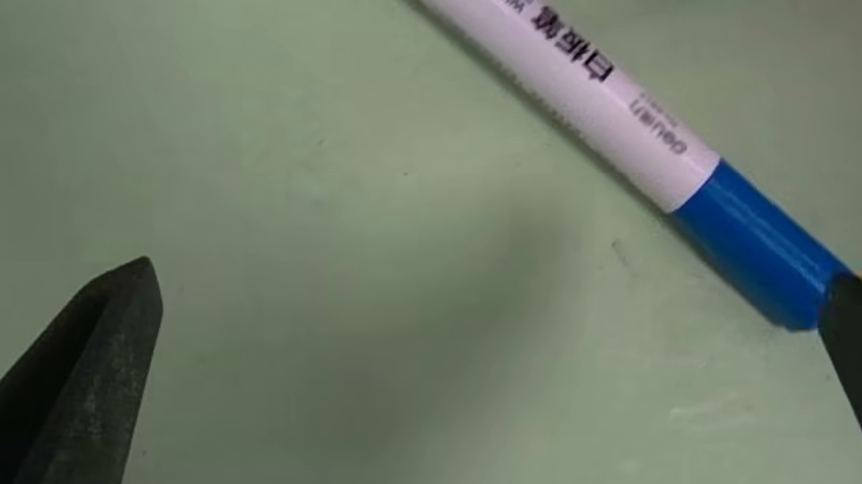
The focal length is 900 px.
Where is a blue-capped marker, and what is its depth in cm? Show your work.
Pixel: (767, 252)
Endpoints: (535, 96), (586, 39)
Size in the image = sqrt((586 - 535)^2 + (96 - 39)^2) = 76 px
Real size: about 1.5 cm
Distance = focal length * real size / size in the image = 900 * 1.5 / 76 = 17.8 cm
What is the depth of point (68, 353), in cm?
10.0
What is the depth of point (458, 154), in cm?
19.0
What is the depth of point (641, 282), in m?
0.192
